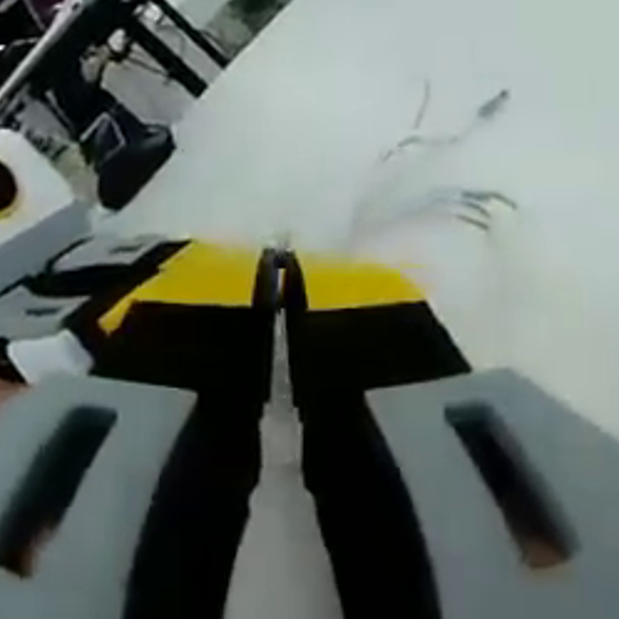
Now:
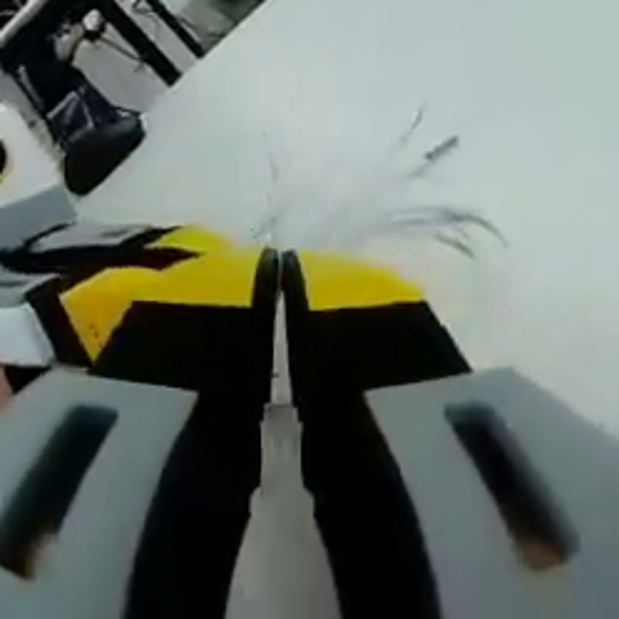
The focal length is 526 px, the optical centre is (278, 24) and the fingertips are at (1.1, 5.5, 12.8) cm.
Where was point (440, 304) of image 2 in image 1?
[443, 300]
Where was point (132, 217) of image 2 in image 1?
[147, 229]
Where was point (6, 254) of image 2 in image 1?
[31, 280]
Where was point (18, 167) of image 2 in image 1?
[29, 195]
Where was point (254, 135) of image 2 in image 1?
[280, 138]
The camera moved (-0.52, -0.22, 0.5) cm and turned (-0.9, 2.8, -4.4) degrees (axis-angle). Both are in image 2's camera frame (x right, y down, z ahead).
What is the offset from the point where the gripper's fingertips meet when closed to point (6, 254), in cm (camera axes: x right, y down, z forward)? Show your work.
Match in image 1: (31, 280)
Lens distortion: too large to triangulate
Depth by eye: about 17.9 cm
Right of the camera: about -11.1 cm
Down from the camera: about 9.4 cm
Offset = (right, down, depth) - fingertips = (-11.1, 9.4, 17.9) - (1.1, 5.5, 12.8) = (-12.2, 3.9, 5.1) cm
Would the fingertips close on that exact spot? no
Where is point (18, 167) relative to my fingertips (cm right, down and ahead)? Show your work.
Match in image 1: (29, 195)
Lens distortion: too large to triangulate
Depth by eye: about 19.7 cm
Right of the camera: about -11.0 cm
Down from the camera: about 6.1 cm
Offset = (right, down, depth) - fingertips = (-11.0, 6.1, 19.7) - (1.1, 5.5, 12.8) = (-12.1, 0.6, 6.9) cm
Would the fingertips close on that exact spot? no
